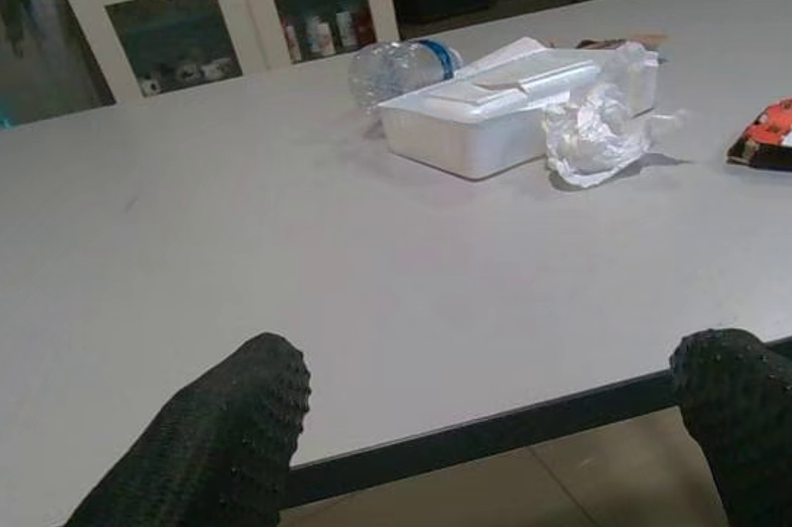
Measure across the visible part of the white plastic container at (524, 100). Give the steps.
Actual size ~ 13.8 cm
Edges: (403, 155), (600, 67)
Size in pixels = sqrt((600 - 403)**2 + (155 - 67)**2) = 216 px
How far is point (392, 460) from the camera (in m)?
0.190
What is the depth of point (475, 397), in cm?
19.8
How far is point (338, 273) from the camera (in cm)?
28.0
